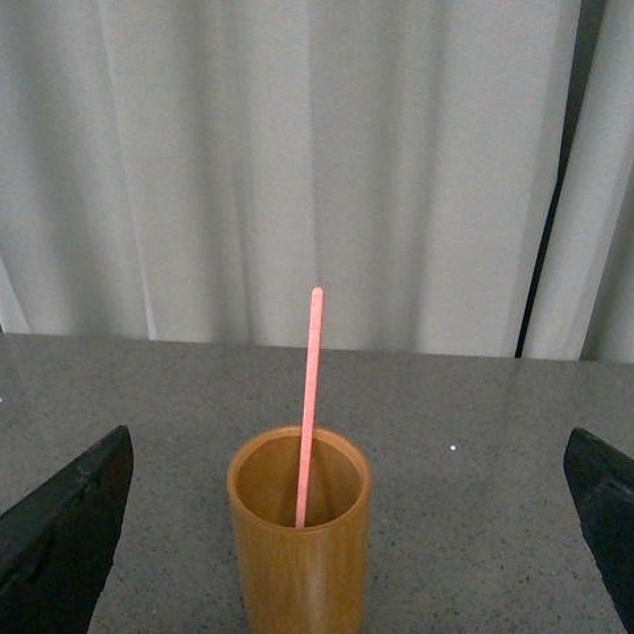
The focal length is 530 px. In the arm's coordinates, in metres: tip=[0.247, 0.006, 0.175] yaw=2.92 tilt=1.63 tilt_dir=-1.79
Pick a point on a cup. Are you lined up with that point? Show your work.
Cup: at (301, 575)
Spot straight below the gripper: below the picture
Error right in the picture ≈ -0.011 m
Error up in the picture ≈ 0.106 m
Picture right, in the arm's axes = (cos(yaw), sin(yaw)) = (cos(2.92), sin(2.92)) = (-0.976, 0.220)
Picture up, in the arm's axes = (-sin(yaw), cos(yaw)) = (-0.220, -0.976)
Move = error right · picture right + error up · picture up = -0.011 · (-0.976, 0.220) + 0.106 · (-0.220, -0.976) = (-0.013, -0.106) m
Target = tip + move = (0.247, 0.006) + (-0.013, -0.106) = (0.234, -0.100) m
Length of the move = √((-0.013)² + (-0.106)²) = 0.107 m
Lined up (within 0.02 m)? 0.107 ≥ 0.02, so no
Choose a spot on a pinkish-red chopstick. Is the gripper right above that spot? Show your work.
Pinkish-red chopstick: at (318, 322)
Spot straight below the gripper: below the picture
Error right in the picture ≈ 0.002 m
Error up in the picture ≈ 0.192 m
Picture right, in the arm's axes = (cos(yaw), sin(yaw)) = (cos(2.92), sin(2.92)) = (-0.976, 0.220)
Picture up, in the arm's axes = (-sin(yaw), cos(yaw)) = (-0.220, -0.976)
Move = error right · picture right + error up · picture up = 0.002 · (-0.976, 0.220) + 0.192 · (-0.220, -0.976) = (-0.044, -0.187) m
Target = tip + move = (0.247, 0.006) + (-0.044, -0.187) = (0.203, -0.181) m
Length of the move = √((-0.044)² + (-0.187)²) = 0.192 m
Lined up (within 0.02 m)? 0.192 ≥ 0.02, so no
